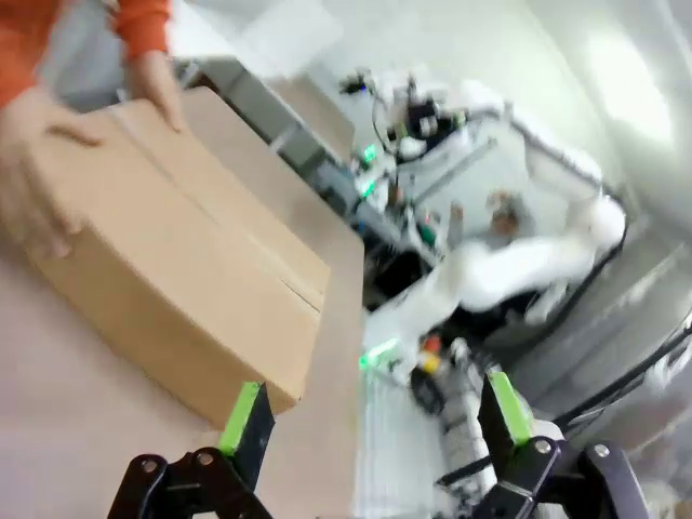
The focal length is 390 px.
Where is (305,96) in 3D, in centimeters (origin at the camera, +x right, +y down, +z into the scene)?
(-22.1, -92.1, 200.4)

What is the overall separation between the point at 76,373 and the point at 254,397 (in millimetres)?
263

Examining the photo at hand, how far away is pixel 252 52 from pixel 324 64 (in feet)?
3.232

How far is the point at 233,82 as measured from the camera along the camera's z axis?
273.5 centimetres

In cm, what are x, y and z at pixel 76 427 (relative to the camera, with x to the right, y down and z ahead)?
(-22.1, 13.3, 24.8)

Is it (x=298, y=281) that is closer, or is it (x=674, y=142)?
(x=298, y=281)

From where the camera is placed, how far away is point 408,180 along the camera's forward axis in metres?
2.676

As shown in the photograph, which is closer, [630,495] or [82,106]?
[630,495]

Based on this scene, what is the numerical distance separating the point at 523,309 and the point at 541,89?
5.611ft

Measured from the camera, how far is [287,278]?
0.459 m

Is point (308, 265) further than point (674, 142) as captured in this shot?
No

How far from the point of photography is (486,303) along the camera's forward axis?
0.823 metres

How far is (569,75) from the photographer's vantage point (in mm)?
2478

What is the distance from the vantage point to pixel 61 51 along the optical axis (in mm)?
1298

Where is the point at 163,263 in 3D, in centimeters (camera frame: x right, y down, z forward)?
(-15.5, -0.2, 30.9)

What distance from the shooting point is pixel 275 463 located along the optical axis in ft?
1.284

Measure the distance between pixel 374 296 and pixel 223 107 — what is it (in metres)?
1.740

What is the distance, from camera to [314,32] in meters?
1.740

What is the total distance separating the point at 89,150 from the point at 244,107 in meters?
2.864

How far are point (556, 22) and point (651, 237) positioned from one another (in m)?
2.009

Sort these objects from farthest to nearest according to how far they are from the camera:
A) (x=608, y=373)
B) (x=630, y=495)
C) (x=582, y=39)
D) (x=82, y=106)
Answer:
(x=608, y=373) > (x=582, y=39) > (x=82, y=106) > (x=630, y=495)

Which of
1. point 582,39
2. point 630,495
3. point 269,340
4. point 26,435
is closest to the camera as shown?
point 630,495

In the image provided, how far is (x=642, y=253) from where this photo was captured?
2750mm
